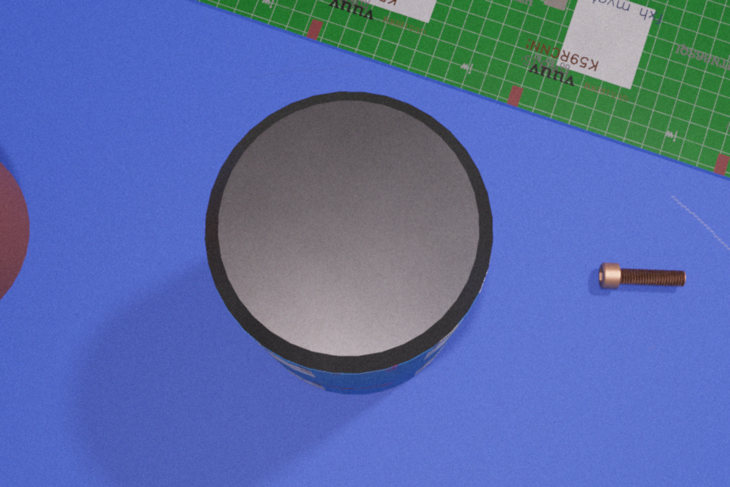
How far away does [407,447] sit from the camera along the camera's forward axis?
0.352 m

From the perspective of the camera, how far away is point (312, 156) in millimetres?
259

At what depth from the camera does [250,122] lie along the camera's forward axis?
1.234 ft

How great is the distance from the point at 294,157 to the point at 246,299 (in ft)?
0.126

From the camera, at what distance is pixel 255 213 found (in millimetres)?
256

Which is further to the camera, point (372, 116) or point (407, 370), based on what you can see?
point (407, 370)

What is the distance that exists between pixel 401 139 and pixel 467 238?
0.100 feet

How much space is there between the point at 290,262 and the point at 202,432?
123mm

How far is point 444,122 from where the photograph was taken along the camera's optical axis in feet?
1.232

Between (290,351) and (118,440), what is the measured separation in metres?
0.130

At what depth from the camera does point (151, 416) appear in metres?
0.355

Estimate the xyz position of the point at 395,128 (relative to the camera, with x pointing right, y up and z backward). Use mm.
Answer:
(8, 29, -260)

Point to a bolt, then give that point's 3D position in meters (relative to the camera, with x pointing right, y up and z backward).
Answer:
(639, 276), at (0.096, -0.012, -0.356)

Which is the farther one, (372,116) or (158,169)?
(158,169)

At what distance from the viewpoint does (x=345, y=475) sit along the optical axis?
35.0cm

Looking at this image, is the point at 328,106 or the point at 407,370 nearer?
the point at 328,106

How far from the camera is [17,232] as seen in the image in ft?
1.165

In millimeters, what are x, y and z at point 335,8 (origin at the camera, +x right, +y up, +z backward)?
(-34, 276, -1189)
